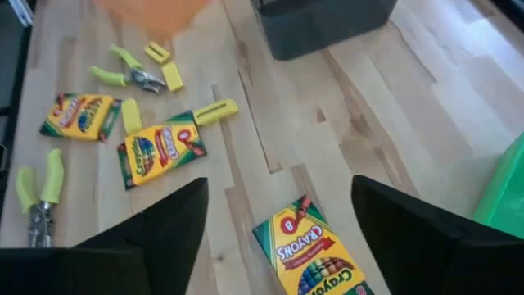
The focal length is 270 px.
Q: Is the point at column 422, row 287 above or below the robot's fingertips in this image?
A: Below
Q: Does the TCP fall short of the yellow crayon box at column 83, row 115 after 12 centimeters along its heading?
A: Yes
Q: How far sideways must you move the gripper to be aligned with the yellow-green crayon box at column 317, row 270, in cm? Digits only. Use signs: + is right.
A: +4.4
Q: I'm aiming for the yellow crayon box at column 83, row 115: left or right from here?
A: left
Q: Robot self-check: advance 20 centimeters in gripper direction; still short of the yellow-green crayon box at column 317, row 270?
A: No
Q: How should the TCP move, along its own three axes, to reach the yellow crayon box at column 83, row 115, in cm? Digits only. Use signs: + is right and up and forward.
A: (-27.2, -3.9, +28.3)
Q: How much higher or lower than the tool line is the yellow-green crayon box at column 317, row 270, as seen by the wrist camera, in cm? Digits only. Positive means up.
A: -14.8
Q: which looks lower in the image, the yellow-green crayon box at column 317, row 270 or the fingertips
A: The yellow-green crayon box at column 317, row 270
